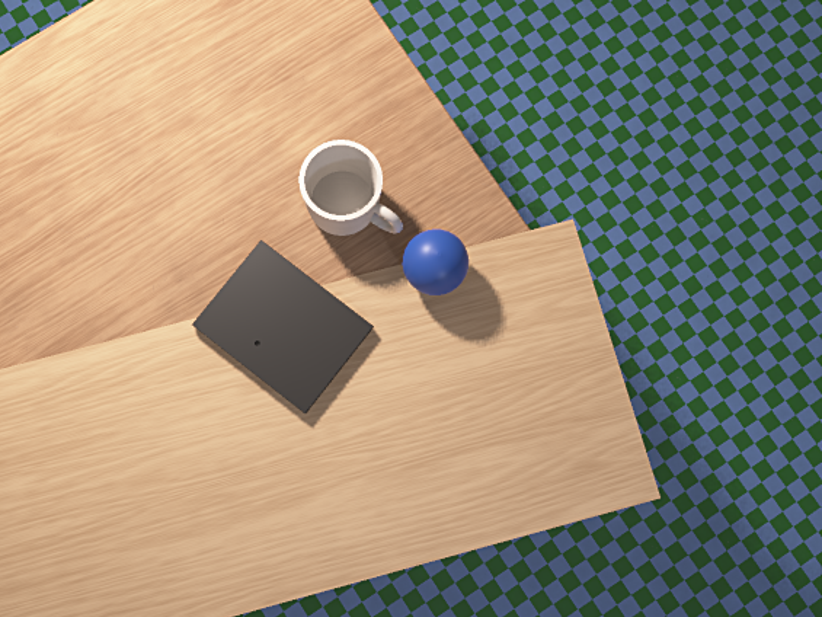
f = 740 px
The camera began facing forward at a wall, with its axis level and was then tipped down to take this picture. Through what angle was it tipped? Approximately 79°.
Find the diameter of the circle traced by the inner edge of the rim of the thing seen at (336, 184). Approximately 2.7 in.
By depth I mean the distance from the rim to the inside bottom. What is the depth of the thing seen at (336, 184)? Approximately 2.3 in.
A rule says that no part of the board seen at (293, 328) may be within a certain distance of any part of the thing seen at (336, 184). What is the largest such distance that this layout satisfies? Approximately 1.8 in.
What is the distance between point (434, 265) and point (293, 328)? Approximately 5.9 in.
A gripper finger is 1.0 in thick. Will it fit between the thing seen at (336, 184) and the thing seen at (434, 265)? No.
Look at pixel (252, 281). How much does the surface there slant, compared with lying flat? Approximately 0°.
